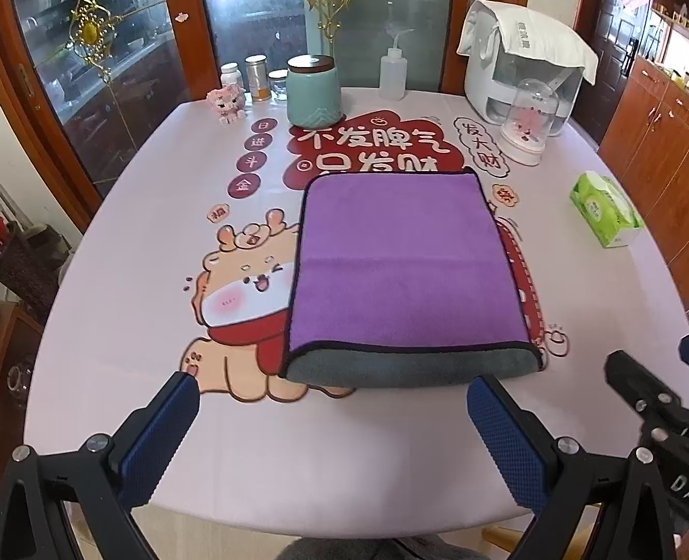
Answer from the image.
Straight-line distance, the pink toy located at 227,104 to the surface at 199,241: 36.3 cm.
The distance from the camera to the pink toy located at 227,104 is 58.5 cm.
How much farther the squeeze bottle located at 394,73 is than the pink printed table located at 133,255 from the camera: 20.3 cm.
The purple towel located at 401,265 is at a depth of 40.0 cm.
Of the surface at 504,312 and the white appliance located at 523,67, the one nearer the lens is the surface at 504,312.
